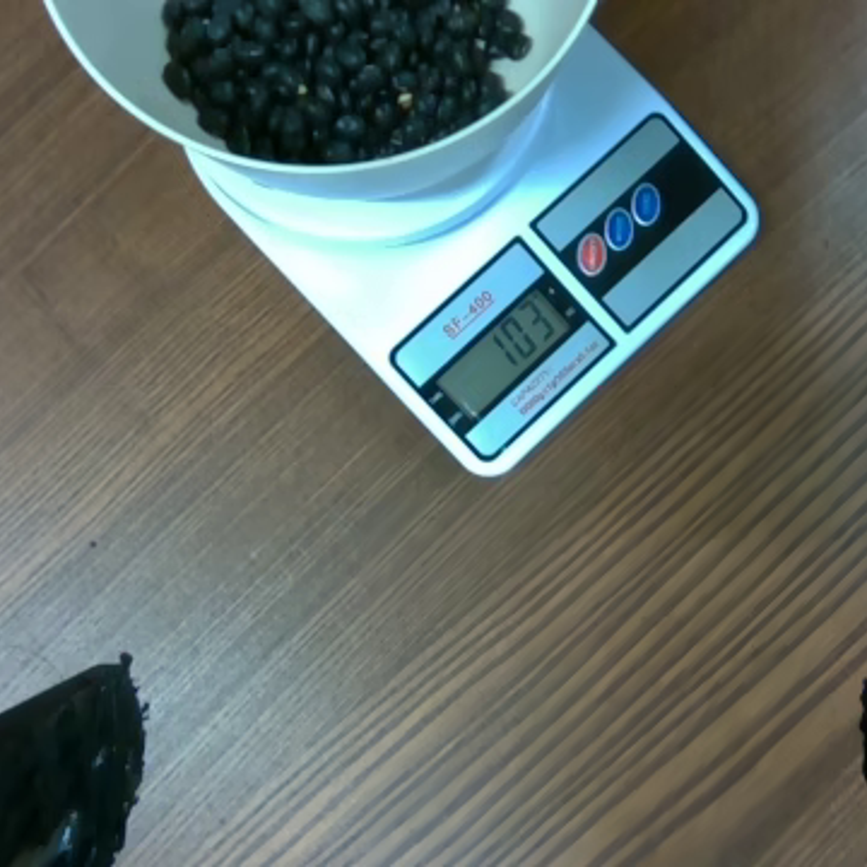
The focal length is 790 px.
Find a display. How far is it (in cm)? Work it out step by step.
Location: (528, 328)
Endpoints: (456, 400), (553, 307)
Span in the image = sqrt((553 - 456)^2 + (400 - 307)^2) = 134 px
Physical span: about 5.1 cm
Distance = focal length * physical span / span in the image = 790 * 5.1 / 134 = 30.1 cm
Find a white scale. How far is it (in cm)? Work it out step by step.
Location: (497, 285)
Endpoints: (335, 326), (623, 58)
Span in the image = sqrt((623 - 335)^2 + (326 - 58)^2) = 393 px
Physical span: about 15.0 cm
Distance = focal length * physical span / span in the image = 790 * 15.0 / 393 = 30.2 cm
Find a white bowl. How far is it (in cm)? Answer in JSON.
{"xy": [121, 51], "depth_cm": 23.6}
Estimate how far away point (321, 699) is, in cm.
30.2
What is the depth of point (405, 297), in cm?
28.9
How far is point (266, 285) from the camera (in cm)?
31.2
